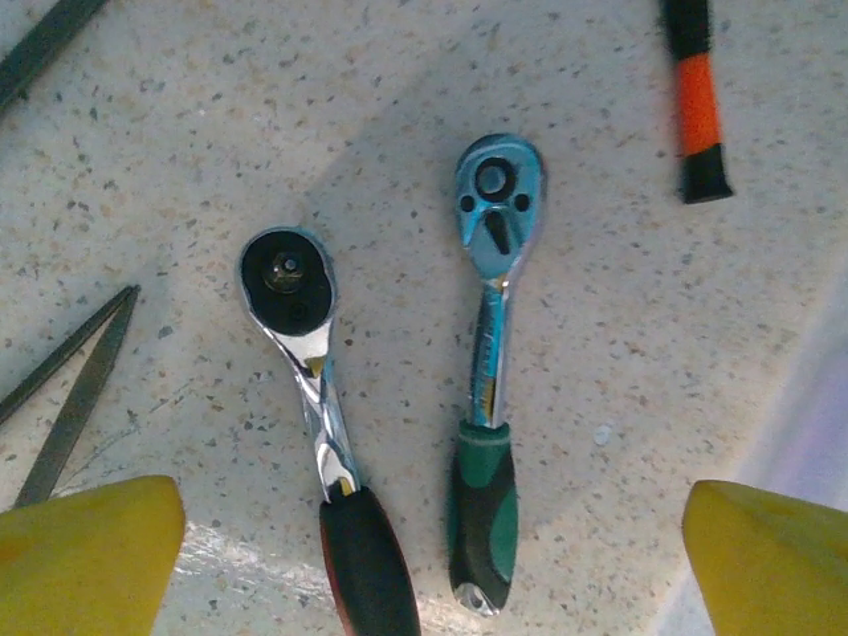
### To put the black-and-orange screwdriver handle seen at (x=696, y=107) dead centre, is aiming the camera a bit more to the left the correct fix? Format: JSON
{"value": "no"}

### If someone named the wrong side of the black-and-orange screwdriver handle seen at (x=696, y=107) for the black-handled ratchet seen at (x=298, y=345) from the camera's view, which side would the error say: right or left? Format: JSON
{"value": "right"}

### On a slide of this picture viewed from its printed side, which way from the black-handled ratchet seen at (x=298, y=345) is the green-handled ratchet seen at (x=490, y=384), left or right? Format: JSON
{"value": "right"}

